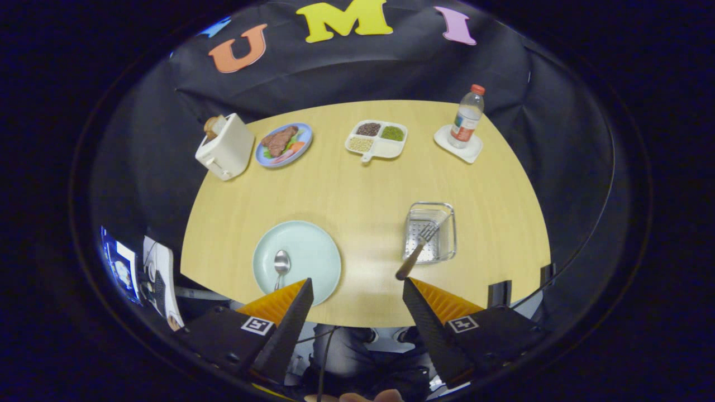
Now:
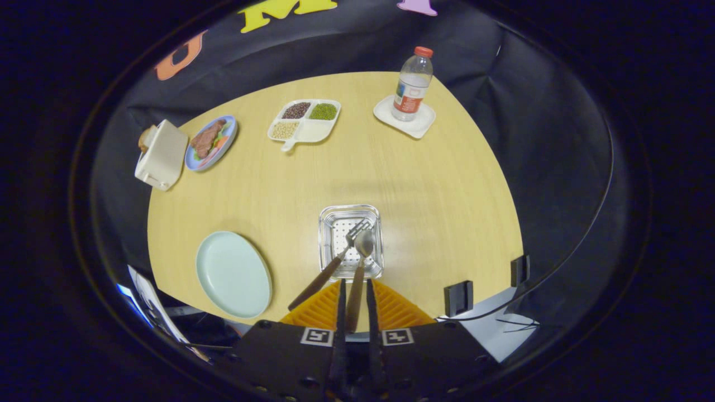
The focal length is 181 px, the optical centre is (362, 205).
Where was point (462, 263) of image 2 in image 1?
[504, 265]
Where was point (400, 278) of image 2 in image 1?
[455, 275]
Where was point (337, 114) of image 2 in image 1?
[405, 137]
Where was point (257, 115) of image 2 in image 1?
[329, 127]
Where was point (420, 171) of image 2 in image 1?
[472, 189]
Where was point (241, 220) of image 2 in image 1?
[315, 215]
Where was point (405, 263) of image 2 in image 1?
[459, 261]
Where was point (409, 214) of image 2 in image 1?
[464, 222]
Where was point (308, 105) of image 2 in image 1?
[379, 126]
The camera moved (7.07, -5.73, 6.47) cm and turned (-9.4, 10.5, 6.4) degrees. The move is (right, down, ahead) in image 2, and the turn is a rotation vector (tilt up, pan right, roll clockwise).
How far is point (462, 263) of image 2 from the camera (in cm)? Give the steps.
Same point in image 1: (504, 265)
Lens distortion: too large to triangulate
Depth ≈ 28.2 cm
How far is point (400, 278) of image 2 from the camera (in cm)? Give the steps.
Same point in image 1: (455, 275)
Lens distortion: too large to triangulate
Depth ≈ 27.6 cm
